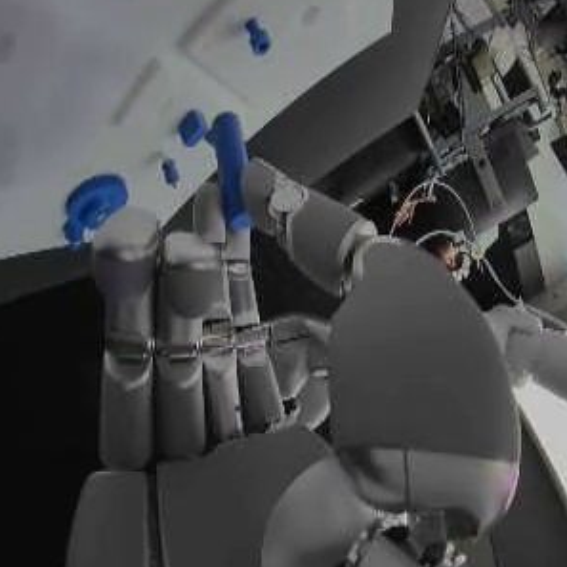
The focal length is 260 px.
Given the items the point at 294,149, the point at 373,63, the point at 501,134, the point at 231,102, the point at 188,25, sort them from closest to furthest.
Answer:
1. the point at 188,25
2. the point at 231,102
3. the point at 373,63
4. the point at 294,149
5. the point at 501,134

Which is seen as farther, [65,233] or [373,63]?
[373,63]

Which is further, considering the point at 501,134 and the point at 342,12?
the point at 501,134

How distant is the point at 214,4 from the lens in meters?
0.114

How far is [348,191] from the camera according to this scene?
1.430 metres

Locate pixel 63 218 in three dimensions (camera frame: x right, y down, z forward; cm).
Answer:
(-21.5, -5.0, 19.2)

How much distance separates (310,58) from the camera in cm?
20.7

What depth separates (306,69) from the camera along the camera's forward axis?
0.728ft

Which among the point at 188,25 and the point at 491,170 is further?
the point at 491,170

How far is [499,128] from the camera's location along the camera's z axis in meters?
0.875

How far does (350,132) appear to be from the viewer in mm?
468

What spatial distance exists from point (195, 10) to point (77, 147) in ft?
0.377

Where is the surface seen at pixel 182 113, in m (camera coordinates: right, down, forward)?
(-0.085, -0.114, 0.187)

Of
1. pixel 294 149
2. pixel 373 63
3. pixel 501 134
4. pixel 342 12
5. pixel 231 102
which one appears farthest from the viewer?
pixel 501 134

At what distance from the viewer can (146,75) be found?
0.435ft

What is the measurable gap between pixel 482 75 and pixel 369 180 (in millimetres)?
752

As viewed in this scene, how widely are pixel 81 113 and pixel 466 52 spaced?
1.317 m

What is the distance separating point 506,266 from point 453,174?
247.7 cm

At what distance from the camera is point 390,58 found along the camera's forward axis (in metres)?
0.267

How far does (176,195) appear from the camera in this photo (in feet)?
1.039

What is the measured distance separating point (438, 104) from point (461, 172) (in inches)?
11.73

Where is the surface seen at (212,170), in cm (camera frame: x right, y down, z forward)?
(-9.4, -11.9, 31.9)

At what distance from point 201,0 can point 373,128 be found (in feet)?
1.637
